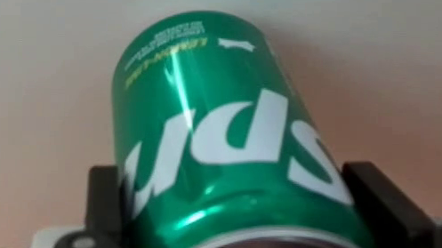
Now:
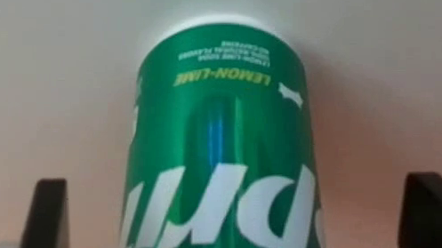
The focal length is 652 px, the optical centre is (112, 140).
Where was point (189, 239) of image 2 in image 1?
moved
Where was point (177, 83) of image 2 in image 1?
moved
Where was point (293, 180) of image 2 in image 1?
moved
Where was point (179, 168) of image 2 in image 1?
moved
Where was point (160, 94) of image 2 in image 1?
moved
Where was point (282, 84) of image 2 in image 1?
moved
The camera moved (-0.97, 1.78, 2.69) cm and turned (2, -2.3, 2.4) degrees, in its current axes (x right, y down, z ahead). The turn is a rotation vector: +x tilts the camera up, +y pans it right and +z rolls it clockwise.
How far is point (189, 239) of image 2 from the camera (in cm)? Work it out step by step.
In image 1: it moved, so can't triangulate
Estimated depth: about 15.9 cm
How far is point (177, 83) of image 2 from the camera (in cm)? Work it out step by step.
In image 1: it moved, so can't triangulate
Estimated depth: about 19.5 cm
